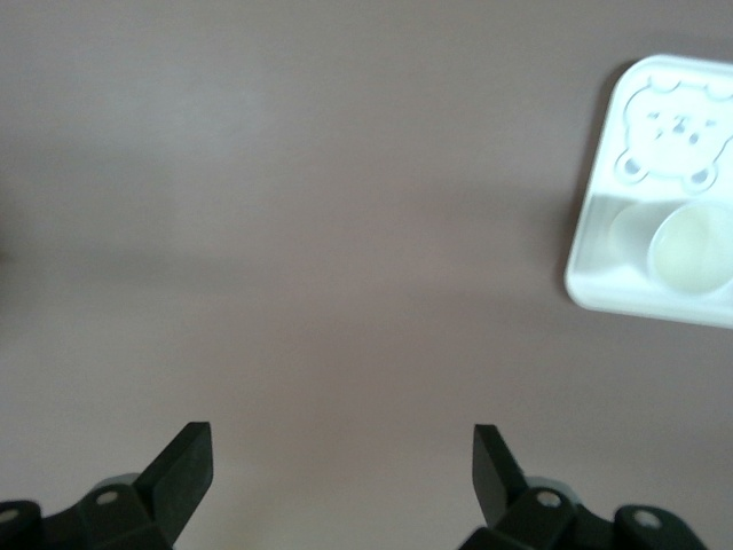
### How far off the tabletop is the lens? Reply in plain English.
The camera is at 41.6 cm.

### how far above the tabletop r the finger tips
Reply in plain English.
The drop is 27.5 cm.

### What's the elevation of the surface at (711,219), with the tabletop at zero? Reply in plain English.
Its height is 4.4 cm.

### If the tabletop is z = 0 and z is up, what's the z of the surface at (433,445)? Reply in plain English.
Its height is 0.0 cm.

